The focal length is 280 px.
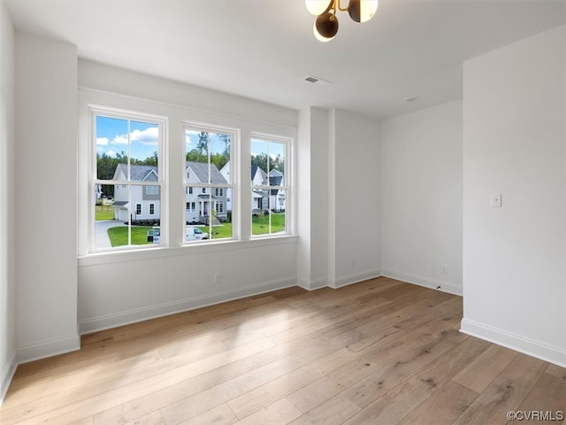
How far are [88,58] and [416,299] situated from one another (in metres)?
4.70

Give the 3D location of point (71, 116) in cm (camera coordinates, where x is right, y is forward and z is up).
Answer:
(-189, 252, 86)

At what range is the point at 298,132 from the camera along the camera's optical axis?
14.5 ft

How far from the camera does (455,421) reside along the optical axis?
5.72 feet

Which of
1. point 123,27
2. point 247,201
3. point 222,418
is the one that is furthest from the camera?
point 247,201

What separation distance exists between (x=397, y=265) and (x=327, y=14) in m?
4.10

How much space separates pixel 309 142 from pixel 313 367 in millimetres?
3005

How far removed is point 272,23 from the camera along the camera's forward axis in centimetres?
222

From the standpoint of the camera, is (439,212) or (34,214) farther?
(439,212)

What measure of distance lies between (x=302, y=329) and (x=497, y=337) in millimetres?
1845

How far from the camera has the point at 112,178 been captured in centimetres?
310

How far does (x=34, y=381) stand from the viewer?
2.13 metres

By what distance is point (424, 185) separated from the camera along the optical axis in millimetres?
4402

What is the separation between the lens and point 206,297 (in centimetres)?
360

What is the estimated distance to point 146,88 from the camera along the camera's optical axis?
3.15m

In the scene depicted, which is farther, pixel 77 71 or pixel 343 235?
pixel 343 235

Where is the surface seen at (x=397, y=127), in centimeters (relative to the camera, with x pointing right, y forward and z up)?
(191, 471, 142)

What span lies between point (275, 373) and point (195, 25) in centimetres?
282

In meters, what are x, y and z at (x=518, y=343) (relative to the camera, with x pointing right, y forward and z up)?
(2.11, 2.54, -1.18)

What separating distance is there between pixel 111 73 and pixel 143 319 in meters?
2.66

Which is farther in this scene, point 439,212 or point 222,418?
point 439,212

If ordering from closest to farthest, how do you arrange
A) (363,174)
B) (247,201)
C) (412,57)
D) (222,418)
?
(222,418)
(412,57)
(247,201)
(363,174)

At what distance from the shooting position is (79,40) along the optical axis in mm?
2459
